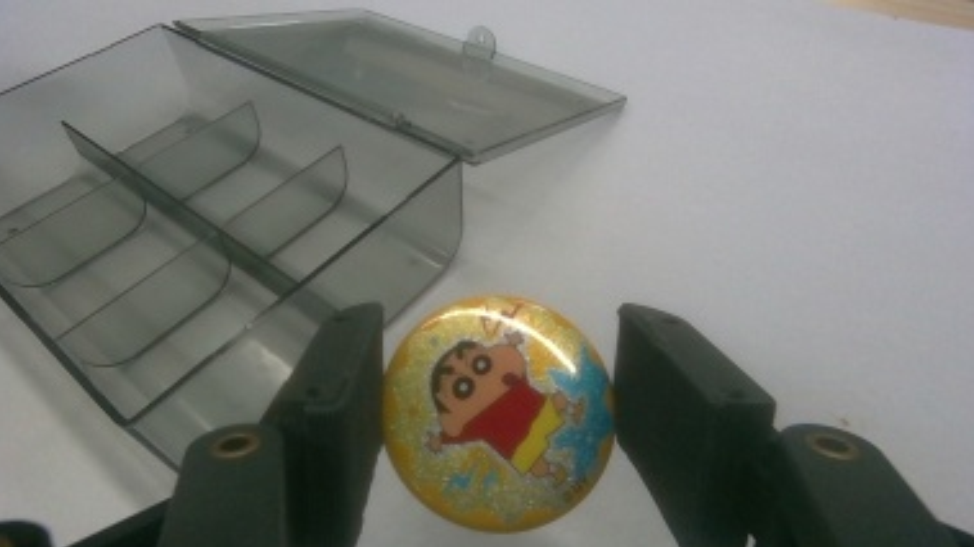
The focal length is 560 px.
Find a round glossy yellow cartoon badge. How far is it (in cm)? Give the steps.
Location: (499, 430)
Edges: (498, 296), (498, 530)
Size in pixels = 530 - 296 = 234 px
Actual size ≈ 3.7 cm
Distance = focal length × actual size / size in pixels = 560 × 3.7 / 234 = 8.9 cm
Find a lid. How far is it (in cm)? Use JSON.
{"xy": [430, 83], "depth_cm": 29.6}
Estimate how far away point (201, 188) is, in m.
0.250
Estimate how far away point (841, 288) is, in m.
0.197
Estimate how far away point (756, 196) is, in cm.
22.9
